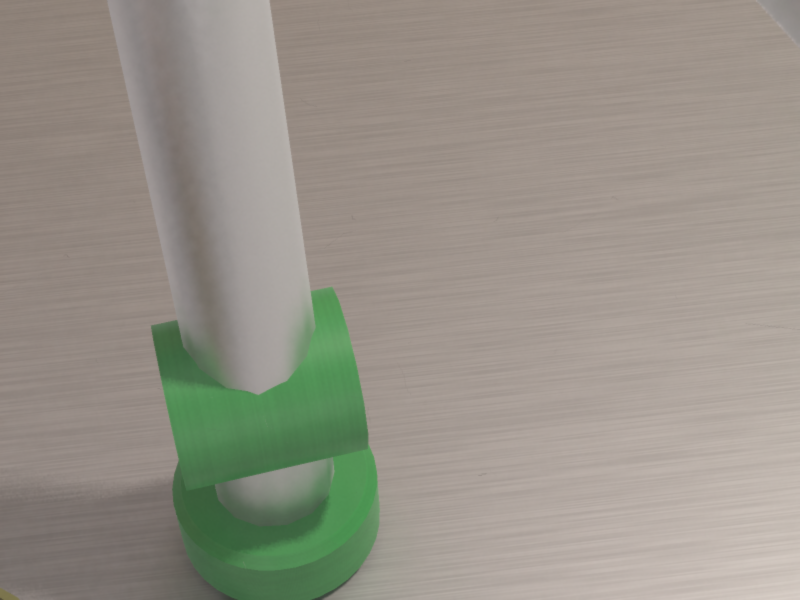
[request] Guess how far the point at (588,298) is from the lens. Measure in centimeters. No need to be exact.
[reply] 70 centimetres
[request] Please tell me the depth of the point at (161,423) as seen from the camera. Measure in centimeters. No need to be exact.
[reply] 66 centimetres
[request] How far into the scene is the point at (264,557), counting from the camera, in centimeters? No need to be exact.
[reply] 58 centimetres
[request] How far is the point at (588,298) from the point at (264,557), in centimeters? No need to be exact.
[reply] 21 centimetres
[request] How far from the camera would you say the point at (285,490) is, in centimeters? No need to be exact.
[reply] 57 centimetres
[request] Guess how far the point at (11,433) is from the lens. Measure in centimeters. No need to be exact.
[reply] 66 centimetres
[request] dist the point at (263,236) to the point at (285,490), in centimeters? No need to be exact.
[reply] 12 centimetres
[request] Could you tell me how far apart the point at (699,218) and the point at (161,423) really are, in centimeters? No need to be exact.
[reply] 27 centimetres
